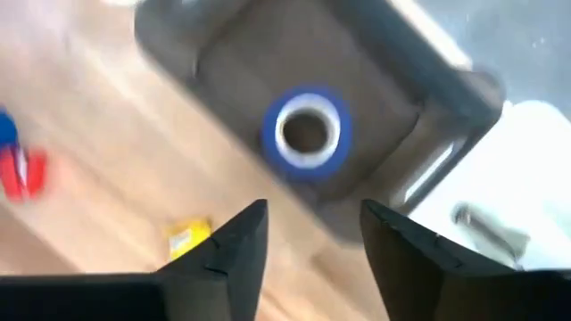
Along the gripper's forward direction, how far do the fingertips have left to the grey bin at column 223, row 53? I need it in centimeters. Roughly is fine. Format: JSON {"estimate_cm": 15}
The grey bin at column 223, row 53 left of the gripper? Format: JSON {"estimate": true}
